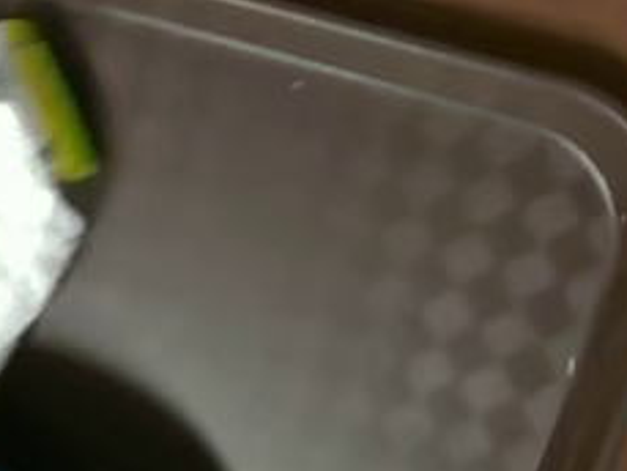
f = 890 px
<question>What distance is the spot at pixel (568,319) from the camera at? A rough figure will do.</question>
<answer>27 centimeters</answer>
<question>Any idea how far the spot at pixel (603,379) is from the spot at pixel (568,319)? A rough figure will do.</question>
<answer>2 centimeters</answer>
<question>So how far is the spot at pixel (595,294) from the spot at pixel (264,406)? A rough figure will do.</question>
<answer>10 centimeters</answer>
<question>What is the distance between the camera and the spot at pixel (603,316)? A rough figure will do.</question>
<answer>27 centimeters</answer>
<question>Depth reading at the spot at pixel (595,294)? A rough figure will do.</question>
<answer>27 centimeters</answer>
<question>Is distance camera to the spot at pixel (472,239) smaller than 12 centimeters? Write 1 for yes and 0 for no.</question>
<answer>0</answer>
